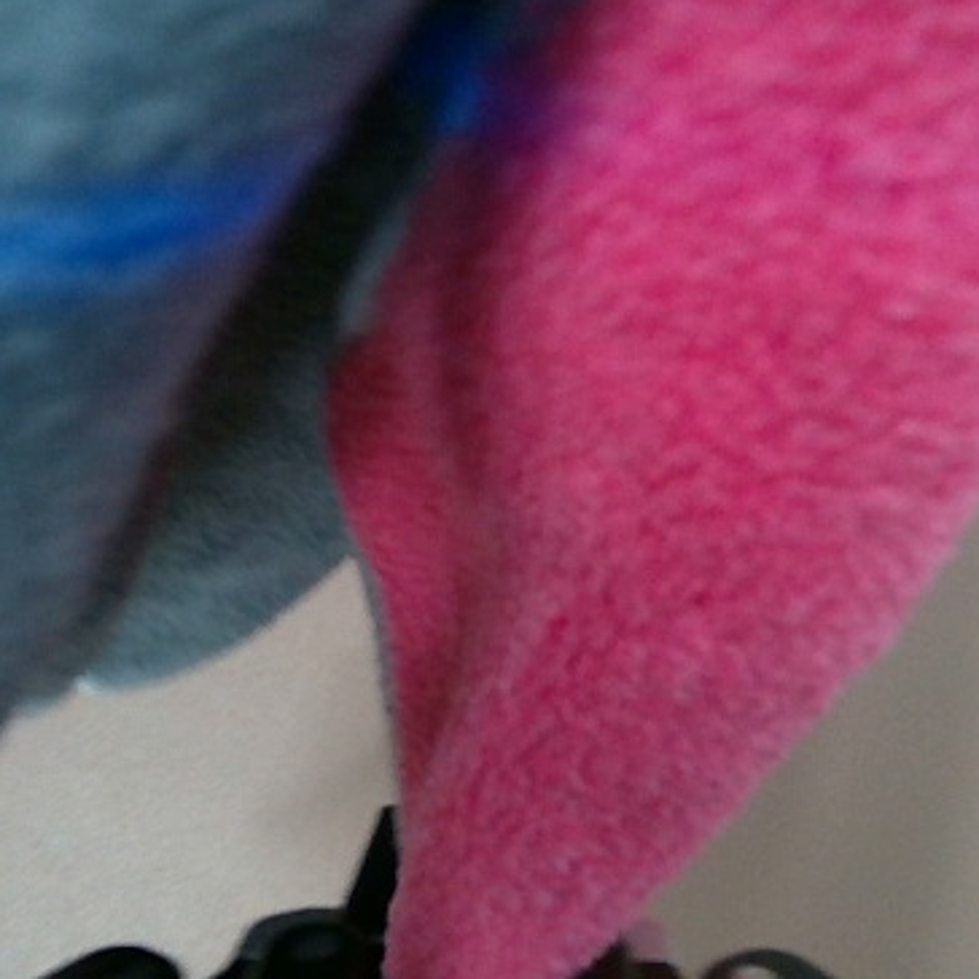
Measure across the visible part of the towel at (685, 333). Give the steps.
Real span ≈ 5.1 cm
Edge pixels: (440, 169), (966, 520)
Apparent span = √((966 - 440)² + (520 - 169)²) = 632 px
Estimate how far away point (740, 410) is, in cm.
7.9
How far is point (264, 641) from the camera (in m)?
0.34
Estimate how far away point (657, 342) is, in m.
0.08
